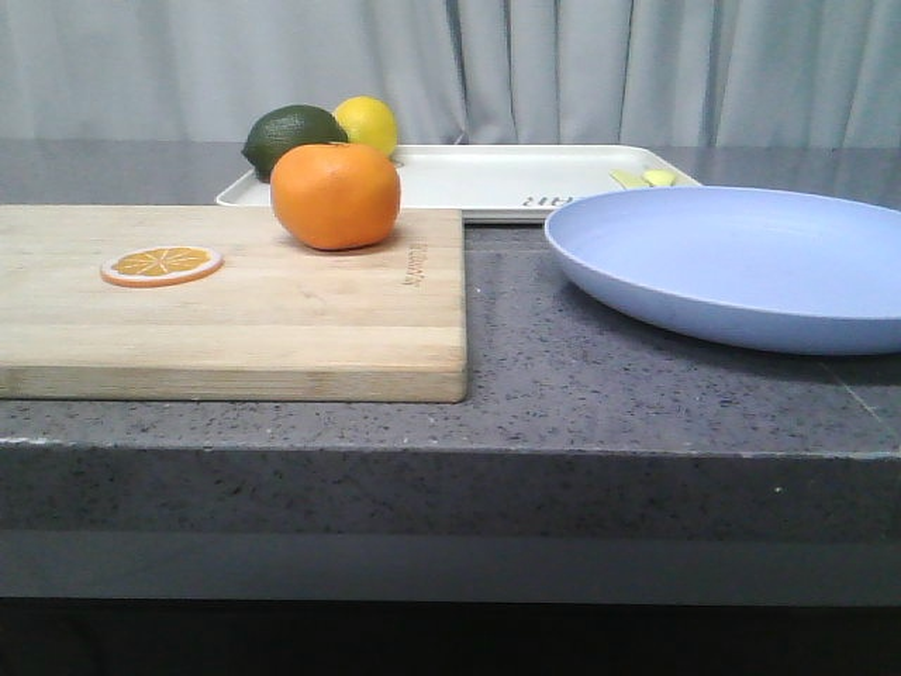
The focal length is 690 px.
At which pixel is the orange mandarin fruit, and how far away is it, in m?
(323, 195), 0.367 m
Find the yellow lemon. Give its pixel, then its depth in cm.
(365, 120), 64.4 cm
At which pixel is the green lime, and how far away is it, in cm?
(280, 128), 58.9 cm
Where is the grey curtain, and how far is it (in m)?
(446, 72), 0.791 m
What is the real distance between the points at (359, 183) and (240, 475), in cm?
18.1
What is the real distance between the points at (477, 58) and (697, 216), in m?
0.417
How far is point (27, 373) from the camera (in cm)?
26.7
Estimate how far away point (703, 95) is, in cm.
82.7
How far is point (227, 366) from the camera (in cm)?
26.6
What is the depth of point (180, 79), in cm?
82.8
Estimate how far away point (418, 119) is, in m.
0.852
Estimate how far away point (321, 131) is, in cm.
59.7
